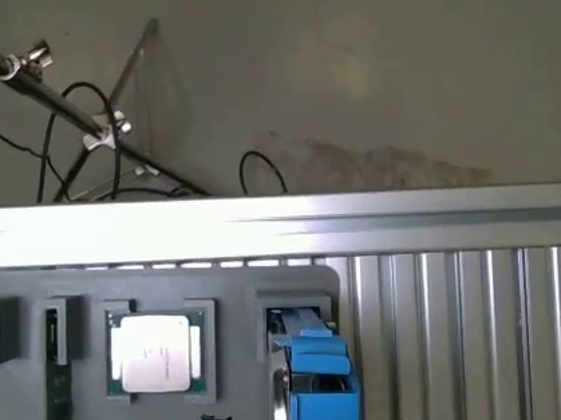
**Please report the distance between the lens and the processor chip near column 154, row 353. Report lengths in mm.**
282 millimetres.

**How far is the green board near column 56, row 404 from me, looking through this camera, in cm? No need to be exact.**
28 centimetres.

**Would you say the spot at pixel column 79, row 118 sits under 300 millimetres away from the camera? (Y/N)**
N.

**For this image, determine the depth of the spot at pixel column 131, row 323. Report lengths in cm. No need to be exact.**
28 centimetres.

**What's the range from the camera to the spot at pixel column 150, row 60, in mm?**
1157 millimetres.

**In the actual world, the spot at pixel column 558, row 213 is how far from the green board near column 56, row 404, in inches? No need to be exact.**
12 inches.

